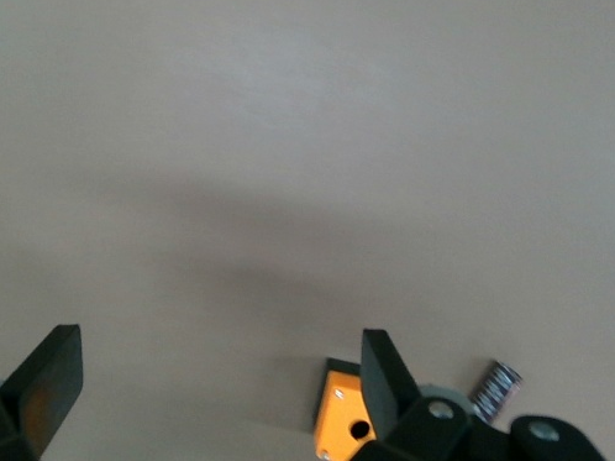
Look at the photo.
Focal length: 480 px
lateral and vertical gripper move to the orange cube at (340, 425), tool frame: 10 cm right / 23 cm down
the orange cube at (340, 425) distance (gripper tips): 38 cm
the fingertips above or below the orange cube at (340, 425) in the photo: above
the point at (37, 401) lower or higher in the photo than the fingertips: lower
